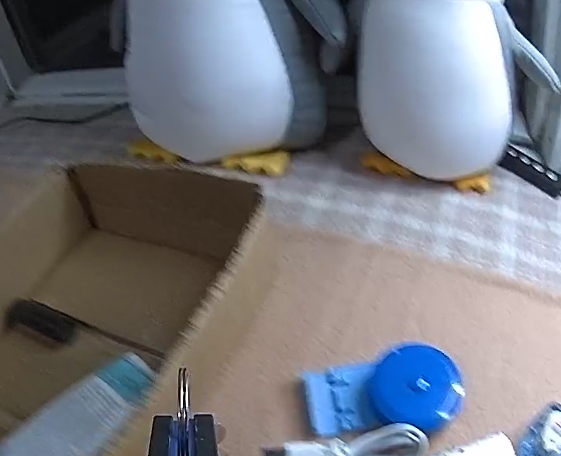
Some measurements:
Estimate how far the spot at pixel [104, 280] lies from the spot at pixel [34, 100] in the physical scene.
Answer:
42.2 cm.
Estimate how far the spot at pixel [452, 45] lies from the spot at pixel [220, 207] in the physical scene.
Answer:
19.1 cm.
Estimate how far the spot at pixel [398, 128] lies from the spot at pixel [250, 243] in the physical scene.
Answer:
16.6 cm.
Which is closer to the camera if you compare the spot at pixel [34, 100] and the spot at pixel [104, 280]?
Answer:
The spot at pixel [104, 280].
